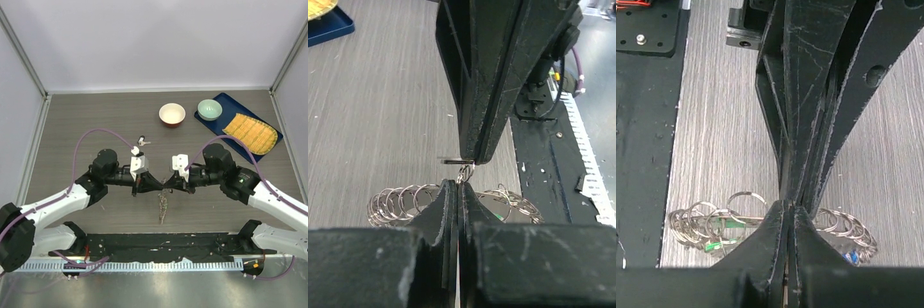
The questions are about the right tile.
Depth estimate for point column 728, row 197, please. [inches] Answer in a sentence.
It's about 13.6 inches away.
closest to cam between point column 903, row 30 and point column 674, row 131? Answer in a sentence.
It's point column 903, row 30.
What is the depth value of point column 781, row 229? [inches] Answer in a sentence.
I'd estimate 4.3 inches.
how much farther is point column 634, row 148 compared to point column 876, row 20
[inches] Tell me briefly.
Looks like 9.7 inches.
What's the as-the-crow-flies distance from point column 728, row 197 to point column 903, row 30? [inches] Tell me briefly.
Roughly 10.2 inches in a straight line.
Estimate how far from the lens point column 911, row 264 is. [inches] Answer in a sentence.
I'd say 12.8 inches.
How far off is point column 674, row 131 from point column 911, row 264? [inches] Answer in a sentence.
That's roughly 10.8 inches.
